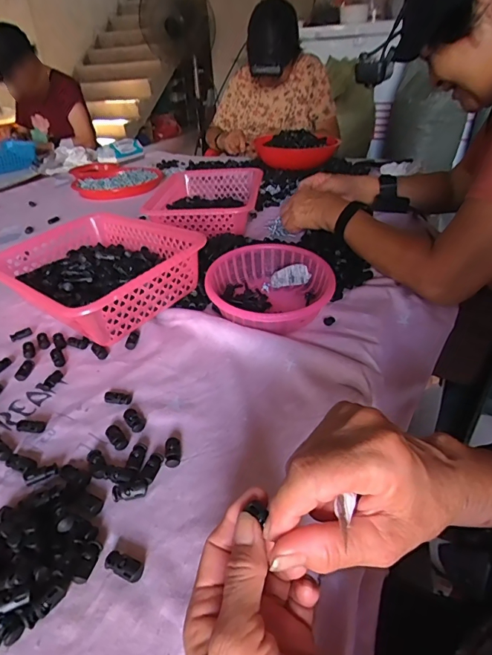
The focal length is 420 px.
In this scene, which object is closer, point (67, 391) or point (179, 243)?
point (67, 391)

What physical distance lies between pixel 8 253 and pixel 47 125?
123.4cm

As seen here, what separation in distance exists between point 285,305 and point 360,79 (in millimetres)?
358

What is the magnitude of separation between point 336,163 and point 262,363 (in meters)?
0.750

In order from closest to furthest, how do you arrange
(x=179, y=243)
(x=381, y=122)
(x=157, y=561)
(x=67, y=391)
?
(x=157, y=561) → (x=67, y=391) → (x=179, y=243) → (x=381, y=122)

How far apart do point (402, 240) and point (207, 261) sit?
0.294 metres

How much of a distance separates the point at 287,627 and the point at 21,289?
0.467 m

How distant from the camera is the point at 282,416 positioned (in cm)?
41.6

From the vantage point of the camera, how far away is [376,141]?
1.990 meters

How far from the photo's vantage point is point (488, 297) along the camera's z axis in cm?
58.2

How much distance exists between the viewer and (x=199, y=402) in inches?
17.31

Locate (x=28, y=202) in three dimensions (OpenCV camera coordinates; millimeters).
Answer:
(-542, -313, 1038)

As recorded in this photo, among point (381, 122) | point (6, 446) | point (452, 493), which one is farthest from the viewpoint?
point (381, 122)

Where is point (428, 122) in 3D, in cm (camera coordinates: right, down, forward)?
(76.3, -85.9, 173.9)

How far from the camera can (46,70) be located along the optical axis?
4.870ft

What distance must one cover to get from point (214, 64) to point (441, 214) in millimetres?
2105

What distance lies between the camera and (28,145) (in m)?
1.437

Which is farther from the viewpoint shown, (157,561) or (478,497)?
(157,561)

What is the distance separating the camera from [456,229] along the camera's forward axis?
1.790 ft

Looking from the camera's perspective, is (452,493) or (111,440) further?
(111,440)

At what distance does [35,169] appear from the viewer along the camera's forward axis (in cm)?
131.7

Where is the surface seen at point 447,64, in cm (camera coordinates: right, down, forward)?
(27.0, -35.4, 55.8)

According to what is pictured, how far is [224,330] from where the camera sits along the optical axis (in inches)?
20.39
